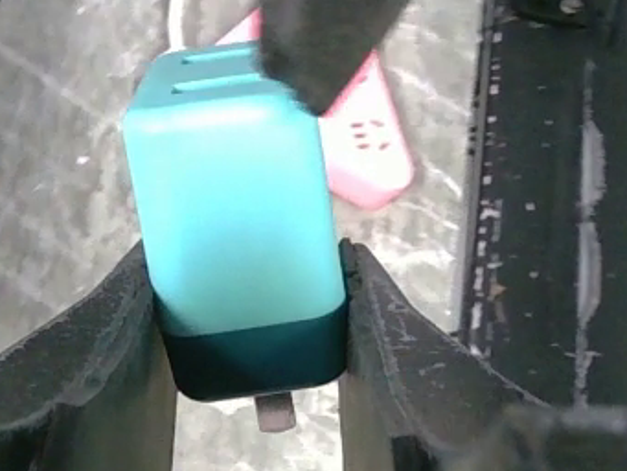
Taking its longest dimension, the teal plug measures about 2.1 inches.
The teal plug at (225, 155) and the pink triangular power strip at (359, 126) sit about 13.7 inches from each other.
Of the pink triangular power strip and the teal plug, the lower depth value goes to the teal plug.
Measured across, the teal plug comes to 1.0 inches.
